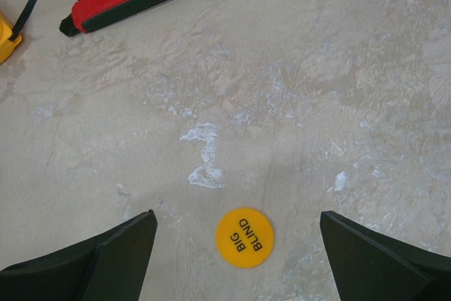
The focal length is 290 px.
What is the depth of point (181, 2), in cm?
27.2
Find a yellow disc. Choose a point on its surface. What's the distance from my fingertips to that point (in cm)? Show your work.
Where the fingertips would meet: at (237, 216), depth ≈ 14.6 cm
Yellow disc: at (244, 231), depth ≈ 24.0 cm
Forward = object depth − fingertip depth = 24.0 − 14.6 = 9.4 cm
Right of the fingertips ≈ 0.4 cm
Down from the fingertips ≈ 3.5 cm
Total distance = √(forward² + right² + down²) = √(9.4² + 0.4² + 3.5²) = 10.0 cm
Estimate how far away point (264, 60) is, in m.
0.257
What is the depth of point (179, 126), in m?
0.259
